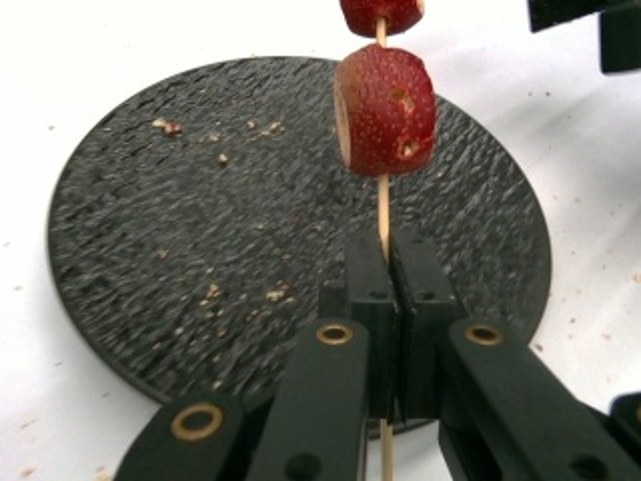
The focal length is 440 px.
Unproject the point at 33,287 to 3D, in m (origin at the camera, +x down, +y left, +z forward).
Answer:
(0.018, 0.112, 0.173)

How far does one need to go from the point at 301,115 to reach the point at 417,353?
0.610 ft

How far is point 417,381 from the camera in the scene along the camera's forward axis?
77 millimetres

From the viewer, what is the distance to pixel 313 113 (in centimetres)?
23.9

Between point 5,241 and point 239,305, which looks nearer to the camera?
point 239,305

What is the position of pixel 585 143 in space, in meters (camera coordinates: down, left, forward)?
(-0.063, -0.172, 0.273)

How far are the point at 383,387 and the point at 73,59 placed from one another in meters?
0.283

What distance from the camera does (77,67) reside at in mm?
262

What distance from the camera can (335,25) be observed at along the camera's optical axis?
0.330 m

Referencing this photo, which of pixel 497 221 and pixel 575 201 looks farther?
pixel 575 201

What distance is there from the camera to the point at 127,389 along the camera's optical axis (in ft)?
0.502

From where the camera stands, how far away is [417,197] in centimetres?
21.2

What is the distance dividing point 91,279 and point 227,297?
0.154 feet

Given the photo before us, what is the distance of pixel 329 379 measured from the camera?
0.060 meters

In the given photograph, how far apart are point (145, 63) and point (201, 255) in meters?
0.162

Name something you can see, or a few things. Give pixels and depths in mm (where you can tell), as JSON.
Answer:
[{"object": "stick", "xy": [381, 205]}, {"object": "plate", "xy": [215, 291], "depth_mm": 167}]

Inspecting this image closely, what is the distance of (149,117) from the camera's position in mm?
212

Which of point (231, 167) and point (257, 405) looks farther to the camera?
point (231, 167)
